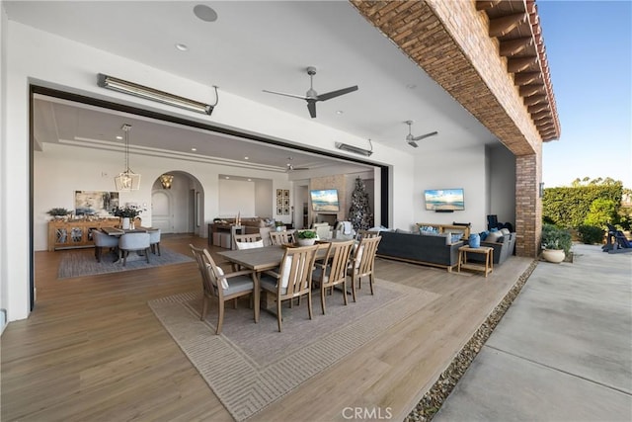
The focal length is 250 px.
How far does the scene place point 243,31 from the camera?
9.02 ft

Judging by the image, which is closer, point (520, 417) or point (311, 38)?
point (520, 417)

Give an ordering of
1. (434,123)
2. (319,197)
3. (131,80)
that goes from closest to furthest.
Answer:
(131,80) → (434,123) → (319,197)

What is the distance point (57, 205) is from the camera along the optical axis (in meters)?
7.48

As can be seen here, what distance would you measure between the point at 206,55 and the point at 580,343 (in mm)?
5222

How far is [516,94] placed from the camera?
418cm

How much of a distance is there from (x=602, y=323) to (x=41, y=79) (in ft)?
22.5

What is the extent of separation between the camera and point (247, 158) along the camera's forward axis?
9.35 metres

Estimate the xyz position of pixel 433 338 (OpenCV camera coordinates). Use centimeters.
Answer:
(118, 129, 254)

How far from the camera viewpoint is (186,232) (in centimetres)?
1227

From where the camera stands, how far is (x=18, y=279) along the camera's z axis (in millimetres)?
2754

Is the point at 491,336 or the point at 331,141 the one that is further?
the point at 331,141

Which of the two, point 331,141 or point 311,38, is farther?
point 331,141

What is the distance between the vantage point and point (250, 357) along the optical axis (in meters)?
2.19

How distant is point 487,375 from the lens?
6.59ft

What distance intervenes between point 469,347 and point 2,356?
13.6ft

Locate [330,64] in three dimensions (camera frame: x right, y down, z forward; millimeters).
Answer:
(192, -1962, 3379)

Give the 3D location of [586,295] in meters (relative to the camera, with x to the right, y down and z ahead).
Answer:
(4.06, 1.28, 3.78)

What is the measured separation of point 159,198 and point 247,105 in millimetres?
9446

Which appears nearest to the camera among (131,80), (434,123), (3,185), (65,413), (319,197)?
(65,413)

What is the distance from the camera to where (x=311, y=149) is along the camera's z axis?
20.4ft

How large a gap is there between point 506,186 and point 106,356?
10079mm

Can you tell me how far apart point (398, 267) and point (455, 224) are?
4.14 meters
